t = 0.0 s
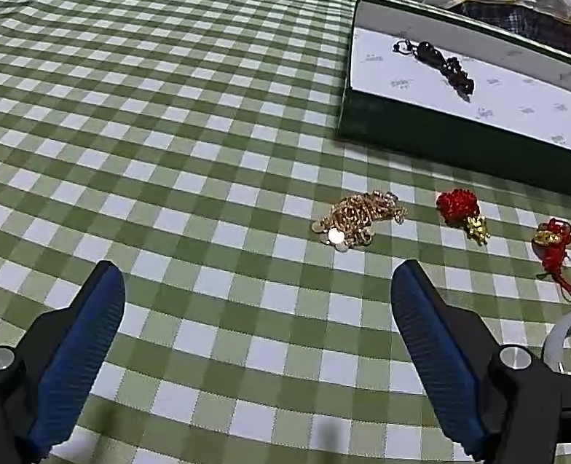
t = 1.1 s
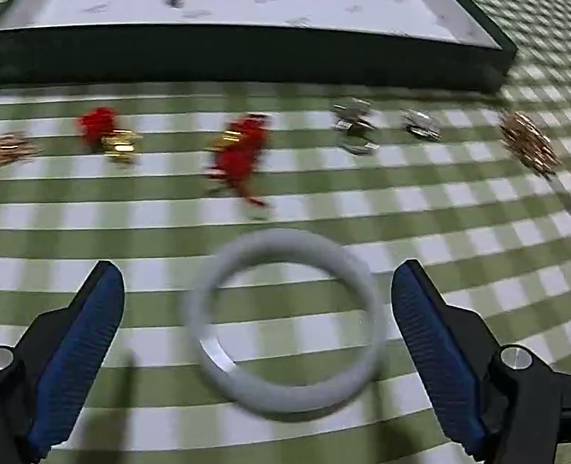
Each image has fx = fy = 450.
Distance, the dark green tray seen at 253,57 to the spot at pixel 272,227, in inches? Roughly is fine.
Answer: Close to 4 in.
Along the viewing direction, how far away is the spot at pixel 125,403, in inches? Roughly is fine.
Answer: Around 5 in.
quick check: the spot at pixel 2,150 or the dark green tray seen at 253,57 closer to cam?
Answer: The spot at pixel 2,150 is closer to the camera.
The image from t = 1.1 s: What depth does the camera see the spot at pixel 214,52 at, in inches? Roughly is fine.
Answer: Close to 9 in.
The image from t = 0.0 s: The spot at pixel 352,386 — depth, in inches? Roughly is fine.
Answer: The camera is 7 in from the spot at pixel 352,386.
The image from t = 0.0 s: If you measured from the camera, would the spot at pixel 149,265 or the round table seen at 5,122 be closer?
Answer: Going with the spot at pixel 149,265.
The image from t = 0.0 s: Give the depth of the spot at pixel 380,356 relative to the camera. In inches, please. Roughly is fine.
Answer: Roughly 7 in from the viewpoint.
